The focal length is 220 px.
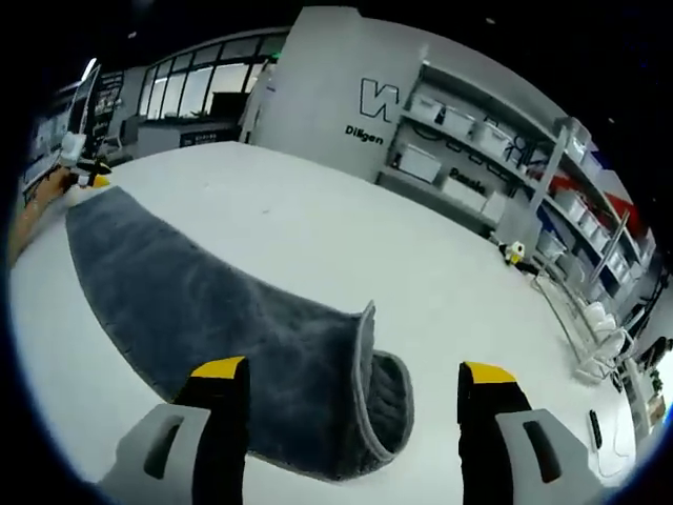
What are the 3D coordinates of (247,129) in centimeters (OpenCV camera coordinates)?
(-118.3, -153.9, 204.3)

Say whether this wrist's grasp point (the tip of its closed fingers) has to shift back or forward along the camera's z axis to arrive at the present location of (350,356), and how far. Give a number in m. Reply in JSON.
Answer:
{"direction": "forward", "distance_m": 0.077}

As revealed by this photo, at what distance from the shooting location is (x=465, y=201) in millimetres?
1918

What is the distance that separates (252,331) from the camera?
0.617 feet

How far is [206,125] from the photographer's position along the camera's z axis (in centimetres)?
167.8

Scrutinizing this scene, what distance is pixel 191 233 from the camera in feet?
0.940

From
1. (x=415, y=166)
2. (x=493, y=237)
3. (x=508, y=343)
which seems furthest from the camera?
(x=415, y=166)

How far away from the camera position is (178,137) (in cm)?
142.4

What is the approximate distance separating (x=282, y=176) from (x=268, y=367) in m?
0.598

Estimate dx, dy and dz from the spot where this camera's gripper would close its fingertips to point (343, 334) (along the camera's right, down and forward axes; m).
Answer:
(-0.018, 0.021, 0.101)

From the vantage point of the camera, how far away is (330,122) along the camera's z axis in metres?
2.241

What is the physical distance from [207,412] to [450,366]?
0.891 ft

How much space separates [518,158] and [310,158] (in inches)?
101.57

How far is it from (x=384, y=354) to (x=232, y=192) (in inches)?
18.10

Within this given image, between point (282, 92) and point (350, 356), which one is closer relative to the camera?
point (350, 356)

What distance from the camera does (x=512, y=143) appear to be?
179.6 cm

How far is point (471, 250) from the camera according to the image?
639mm

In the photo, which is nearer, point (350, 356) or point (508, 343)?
point (350, 356)

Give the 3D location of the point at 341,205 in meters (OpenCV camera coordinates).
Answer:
(-0.022, -0.147, 0.562)

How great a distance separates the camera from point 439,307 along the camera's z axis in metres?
0.340

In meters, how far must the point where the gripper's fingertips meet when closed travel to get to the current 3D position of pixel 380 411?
0.093

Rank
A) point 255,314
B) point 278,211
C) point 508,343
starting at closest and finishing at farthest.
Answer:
point 255,314, point 508,343, point 278,211

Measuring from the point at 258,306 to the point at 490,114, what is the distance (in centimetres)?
284.1

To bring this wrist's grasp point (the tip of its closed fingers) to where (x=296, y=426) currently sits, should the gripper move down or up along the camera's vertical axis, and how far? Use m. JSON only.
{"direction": "down", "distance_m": 0.074}

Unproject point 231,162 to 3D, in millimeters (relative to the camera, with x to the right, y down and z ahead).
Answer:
(-404, -343, 628)

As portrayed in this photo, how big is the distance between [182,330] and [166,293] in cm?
5.2

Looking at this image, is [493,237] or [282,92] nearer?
[493,237]
